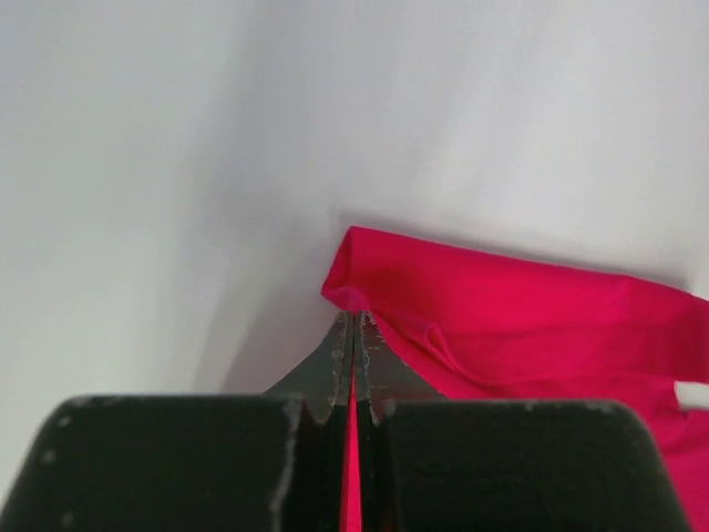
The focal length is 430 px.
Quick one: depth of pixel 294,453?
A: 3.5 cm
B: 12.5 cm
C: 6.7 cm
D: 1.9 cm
A: 3.5 cm
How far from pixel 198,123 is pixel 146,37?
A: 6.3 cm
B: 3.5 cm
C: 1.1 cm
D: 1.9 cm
B: 3.5 cm
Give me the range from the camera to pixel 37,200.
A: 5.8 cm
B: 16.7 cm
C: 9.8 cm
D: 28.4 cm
B: 16.7 cm
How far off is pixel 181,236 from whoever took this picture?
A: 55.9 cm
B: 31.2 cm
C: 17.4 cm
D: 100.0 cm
C: 17.4 cm
